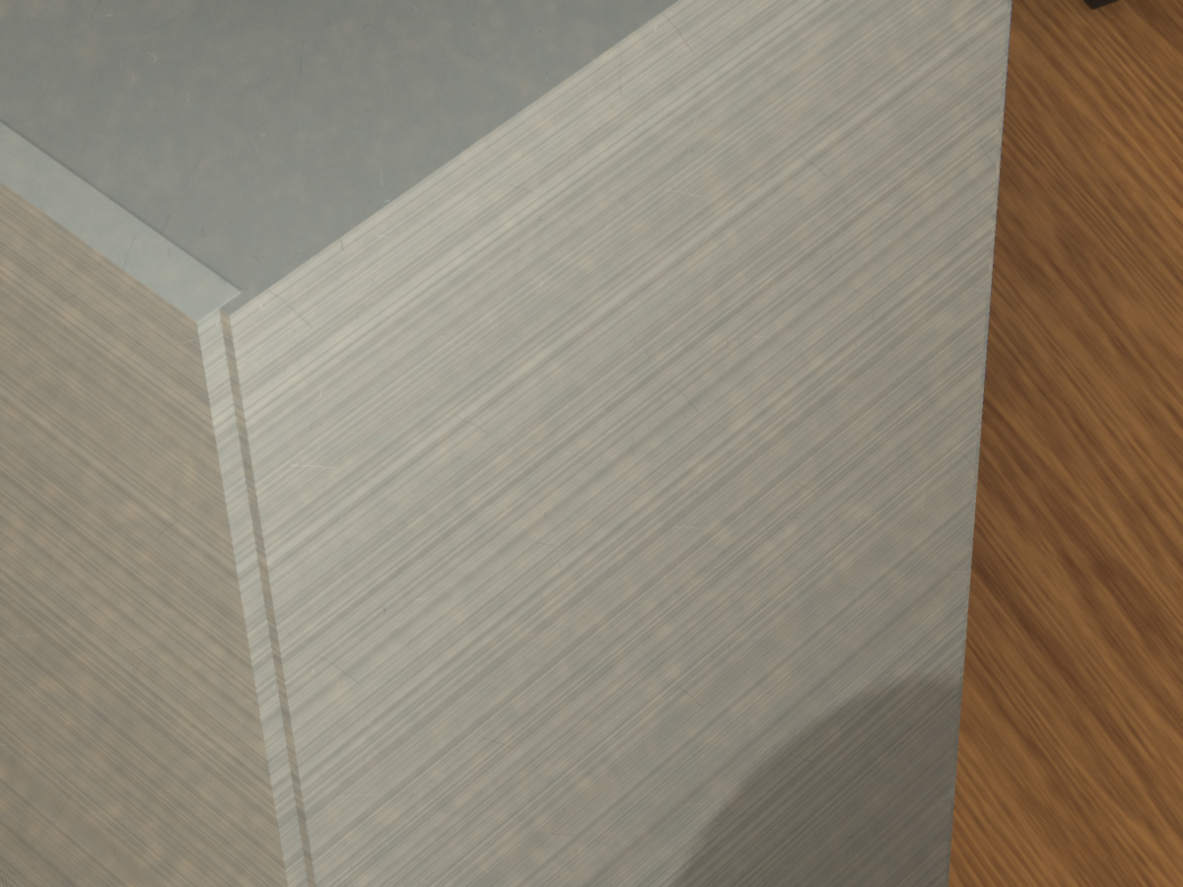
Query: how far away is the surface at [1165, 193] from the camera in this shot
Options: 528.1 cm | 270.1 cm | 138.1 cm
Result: 270.1 cm
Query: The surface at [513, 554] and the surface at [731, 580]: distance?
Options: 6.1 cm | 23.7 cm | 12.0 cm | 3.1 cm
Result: 12.0 cm
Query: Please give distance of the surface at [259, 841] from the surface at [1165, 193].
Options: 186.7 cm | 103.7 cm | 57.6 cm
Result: 186.7 cm
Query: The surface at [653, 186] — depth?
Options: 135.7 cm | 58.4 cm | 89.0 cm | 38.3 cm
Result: 89.0 cm
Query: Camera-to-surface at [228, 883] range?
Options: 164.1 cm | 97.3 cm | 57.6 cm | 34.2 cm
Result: 97.3 cm
